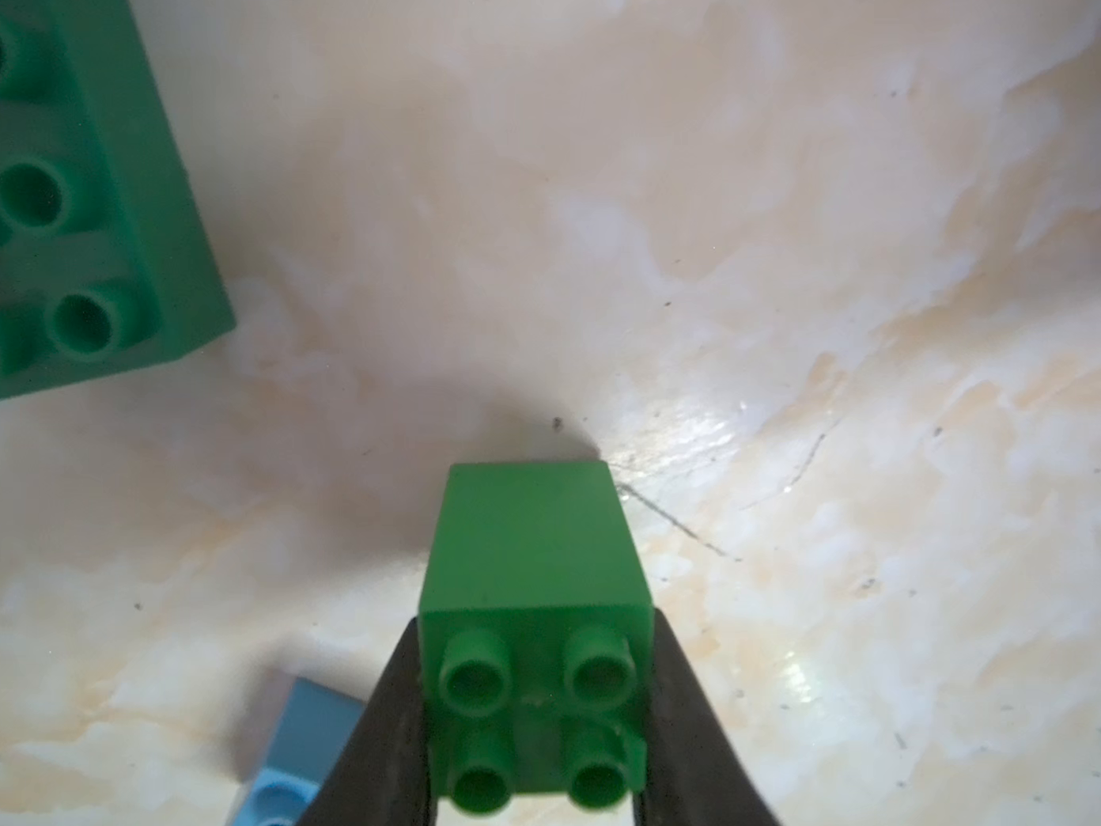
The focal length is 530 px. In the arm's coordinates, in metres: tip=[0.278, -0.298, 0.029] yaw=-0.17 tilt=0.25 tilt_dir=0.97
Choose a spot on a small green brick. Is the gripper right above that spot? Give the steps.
Small green brick: at (532, 541)
Spot straight below the gripper: (523, 651)
Error right in the picture ≈ 0.001 m
Error up in the picture ≈ 0.026 m
Picture right, in the arm's axes = (cos(yaw), sin(yaw)) = (cos(-0.17), sin(-0.17)) = (0.986, -0.169)
Picture up, in the arm's axes = (-sin(yaw), cos(yaw)) = (0.169, 0.986)
Move = error right × picture right + error up × picture up = 0.001 × (0.986, -0.169) + 0.026 × (0.169, 0.986) = (0.005, 0.025) m
Goal = tip + move = (0.278, -0.298) + (0.005, 0.025) = (0.283, -0.273) m
Distance to move = √(0.005² + 0.025²) = 0.025 m
Lined up (within 0.02 m)? 0.025 ≥ 0.02, so no
